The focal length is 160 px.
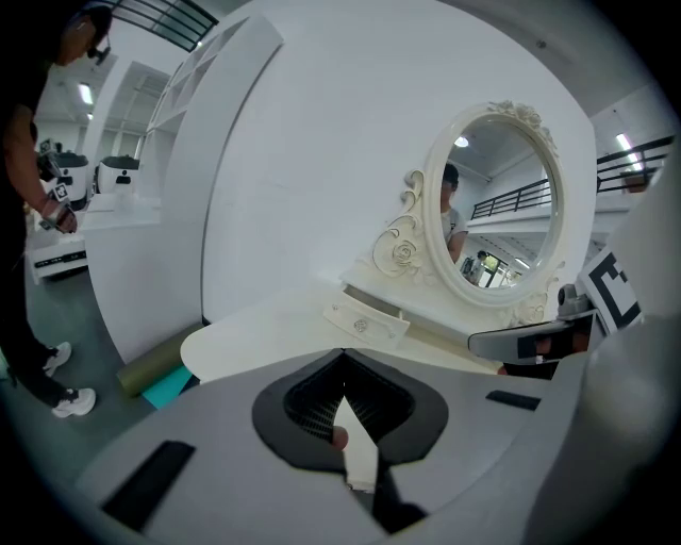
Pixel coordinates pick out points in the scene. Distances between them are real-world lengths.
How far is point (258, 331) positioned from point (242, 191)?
63.3 cm

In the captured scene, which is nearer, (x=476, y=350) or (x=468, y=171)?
(x=476, y=350)

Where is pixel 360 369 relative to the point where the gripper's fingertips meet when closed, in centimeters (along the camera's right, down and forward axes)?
(0.3, 0.4, -2.5)

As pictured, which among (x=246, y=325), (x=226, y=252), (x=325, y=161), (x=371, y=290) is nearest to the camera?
(x=246, y=325)

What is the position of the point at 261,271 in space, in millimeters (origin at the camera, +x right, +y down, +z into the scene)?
(-337, 0, 628)

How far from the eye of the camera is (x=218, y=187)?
618 mm

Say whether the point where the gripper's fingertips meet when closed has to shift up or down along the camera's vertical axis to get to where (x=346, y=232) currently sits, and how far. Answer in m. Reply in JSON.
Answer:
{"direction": "up", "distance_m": 0.178}

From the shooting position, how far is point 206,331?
0.634 feet

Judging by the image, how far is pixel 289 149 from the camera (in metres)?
0.493

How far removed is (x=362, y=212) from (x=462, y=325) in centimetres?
41.7

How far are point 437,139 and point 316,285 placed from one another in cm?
54.6

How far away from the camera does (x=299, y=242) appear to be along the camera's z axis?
0.552 meters

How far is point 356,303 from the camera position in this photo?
30.5 centimetres

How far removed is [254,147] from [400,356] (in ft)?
2.914

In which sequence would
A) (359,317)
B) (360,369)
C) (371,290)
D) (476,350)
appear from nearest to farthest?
1. (360,369)
2. (476,350)
3. (359,317)
4. (371,290)

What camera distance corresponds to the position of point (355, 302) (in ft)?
1.003

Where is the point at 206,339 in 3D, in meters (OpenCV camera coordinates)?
(-0.198, 0.098, 0.184)

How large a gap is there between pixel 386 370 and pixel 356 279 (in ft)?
1.018

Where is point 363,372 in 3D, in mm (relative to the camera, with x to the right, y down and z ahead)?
(12, 57, 82)

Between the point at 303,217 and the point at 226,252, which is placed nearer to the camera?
the point at 303,217

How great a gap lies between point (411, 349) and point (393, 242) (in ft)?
0.928

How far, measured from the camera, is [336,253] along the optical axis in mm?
520

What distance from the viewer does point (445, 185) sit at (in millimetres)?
375

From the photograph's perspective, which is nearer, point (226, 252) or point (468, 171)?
point (468, 171)

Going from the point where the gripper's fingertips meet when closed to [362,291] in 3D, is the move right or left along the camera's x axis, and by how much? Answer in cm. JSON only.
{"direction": "right", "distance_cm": 3.7}

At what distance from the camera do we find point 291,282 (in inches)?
23.42

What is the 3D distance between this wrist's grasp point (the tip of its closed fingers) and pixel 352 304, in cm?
19.9
